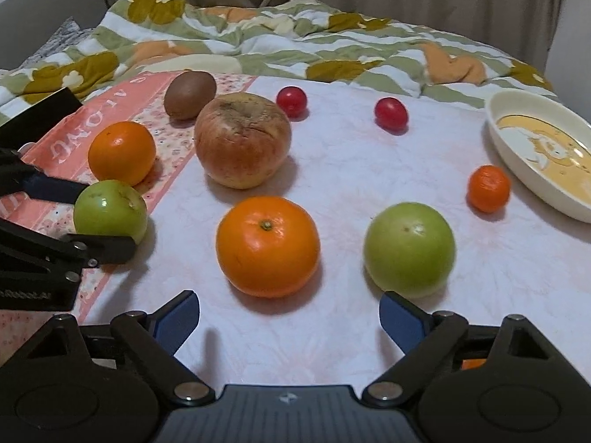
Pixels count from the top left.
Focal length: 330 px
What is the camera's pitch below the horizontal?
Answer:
51°.
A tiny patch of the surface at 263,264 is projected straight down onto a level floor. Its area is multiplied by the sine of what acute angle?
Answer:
44°.
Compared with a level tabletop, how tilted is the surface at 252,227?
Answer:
16°.
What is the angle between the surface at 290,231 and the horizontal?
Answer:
21°.
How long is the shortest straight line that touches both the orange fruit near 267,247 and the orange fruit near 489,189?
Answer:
13cm.
